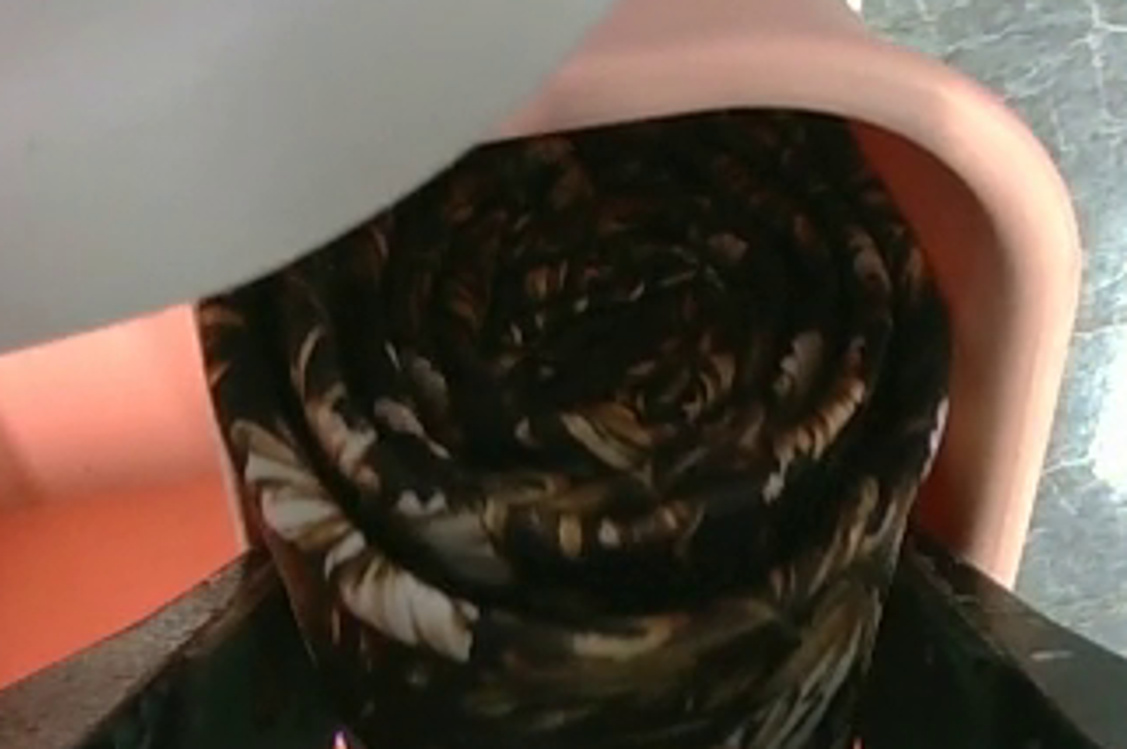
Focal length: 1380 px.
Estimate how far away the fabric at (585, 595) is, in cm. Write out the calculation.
Real size ≈ 4.8 cm
Edges: (330, 698), (928, 458)
Size in the image = √((928 - 330)² + (698 - 458)²) = 644 px
Distance from the camera = focal length · real size / size in the image = 1380 · 4.8 / 644 = 10.3 cm
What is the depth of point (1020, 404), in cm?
11.2
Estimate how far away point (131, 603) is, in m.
0.206
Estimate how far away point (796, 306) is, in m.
0.104
